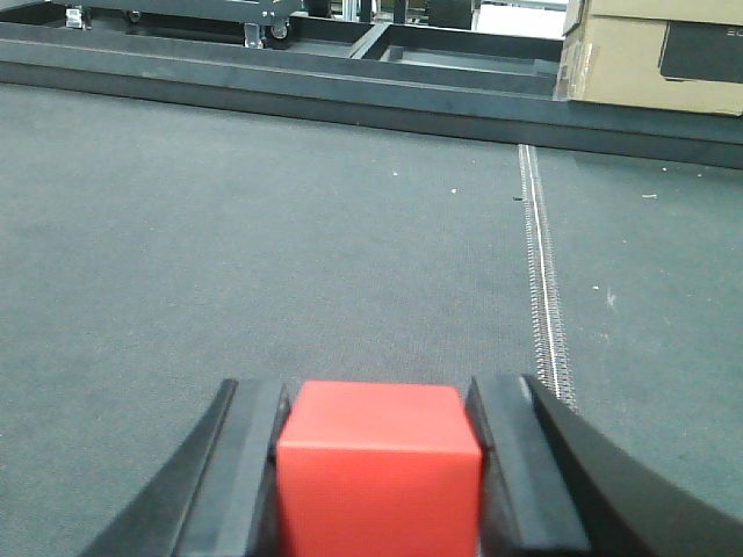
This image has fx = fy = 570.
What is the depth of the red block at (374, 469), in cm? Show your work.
True span ~ 3.1 cm
Opposite edges: (278, 469), (480, 469)
Span in the image = 480 - 278 = 202 px
Distance = focal length * true span / span in the image = 570 * 3.1 / 202 = 8.7 cm
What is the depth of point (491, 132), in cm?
93.0
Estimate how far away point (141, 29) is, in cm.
178.4
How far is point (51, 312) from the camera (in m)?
0.529
